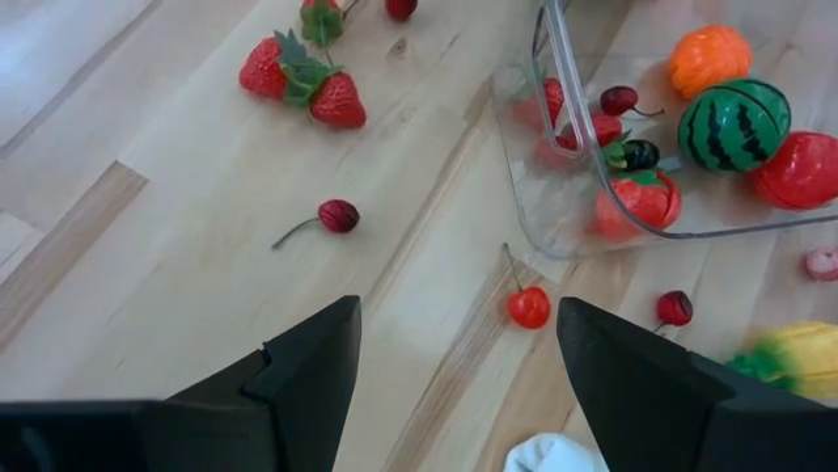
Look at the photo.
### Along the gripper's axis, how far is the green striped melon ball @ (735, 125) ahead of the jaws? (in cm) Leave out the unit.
17.9

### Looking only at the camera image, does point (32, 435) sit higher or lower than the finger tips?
lower

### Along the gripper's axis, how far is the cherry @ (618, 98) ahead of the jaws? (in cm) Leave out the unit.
21.5

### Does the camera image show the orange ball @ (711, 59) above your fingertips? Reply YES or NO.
YES

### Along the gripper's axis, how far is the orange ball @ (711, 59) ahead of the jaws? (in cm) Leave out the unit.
22.3

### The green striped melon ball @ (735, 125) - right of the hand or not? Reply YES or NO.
YES

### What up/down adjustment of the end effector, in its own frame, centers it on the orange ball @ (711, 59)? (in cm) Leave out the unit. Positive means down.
-7.4

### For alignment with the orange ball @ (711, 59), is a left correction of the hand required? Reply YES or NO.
NO

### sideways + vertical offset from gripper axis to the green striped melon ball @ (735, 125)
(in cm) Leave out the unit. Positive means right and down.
[+18.8, -3.3]

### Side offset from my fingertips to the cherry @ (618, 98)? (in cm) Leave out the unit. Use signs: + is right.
+12.6

